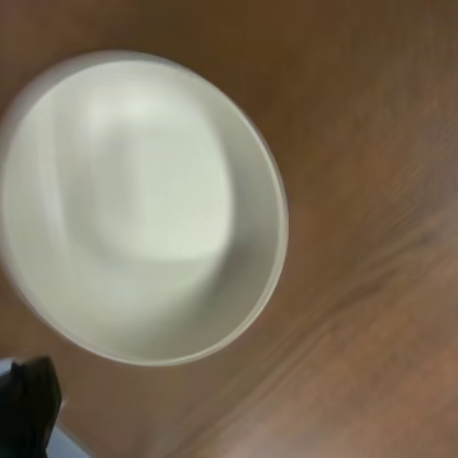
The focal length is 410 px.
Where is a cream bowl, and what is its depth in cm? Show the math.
Pixel: (139, 202)
Edge pixels: (21, 94), (251, 324)
Span in pixels = √((251 − 21)² + (324 − 94)²) = 325 px
Physical span ≈ 25.1 cm
Distance = focal length × physical span / span in pixels = 410 × 25.1 / 325 = 31.7 cm
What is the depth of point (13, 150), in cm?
29.8
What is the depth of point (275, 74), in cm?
28.3
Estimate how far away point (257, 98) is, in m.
0.29
